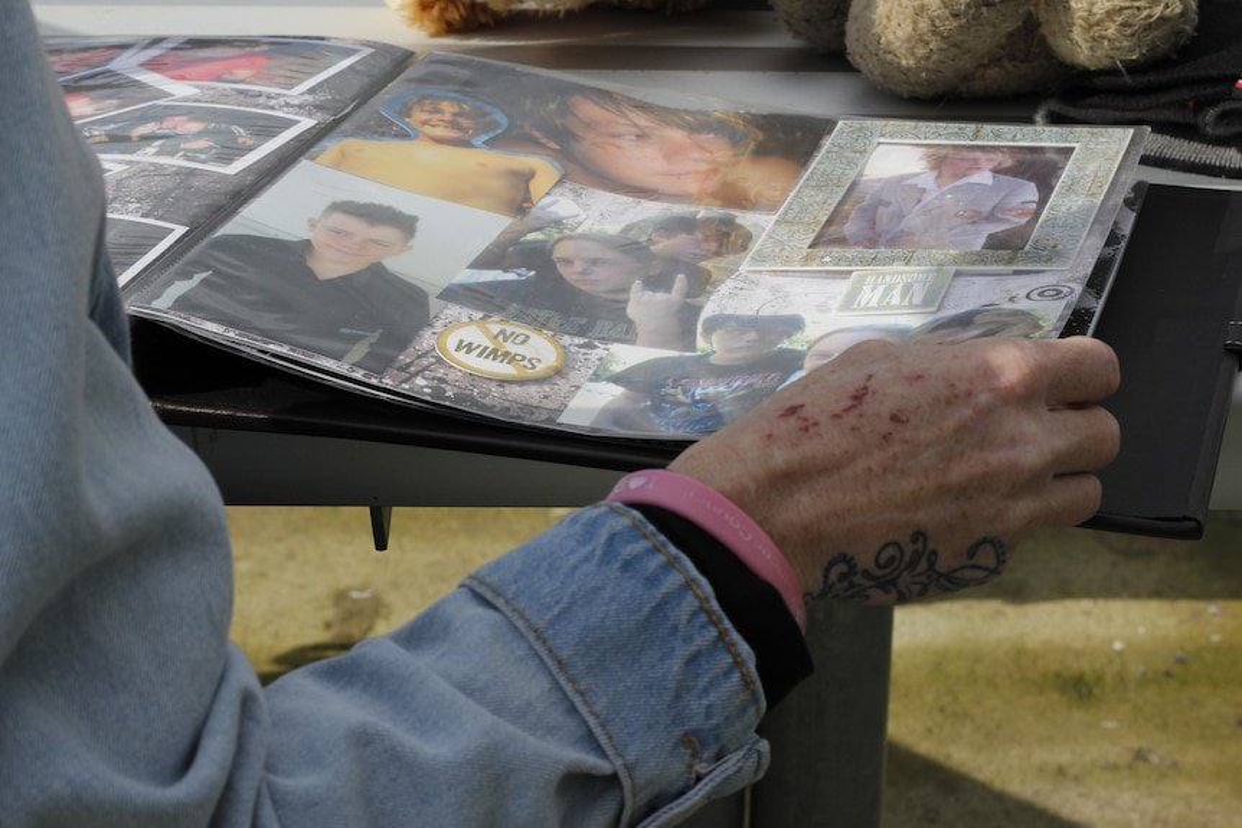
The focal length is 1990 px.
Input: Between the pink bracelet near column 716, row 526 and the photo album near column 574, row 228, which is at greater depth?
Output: photo album
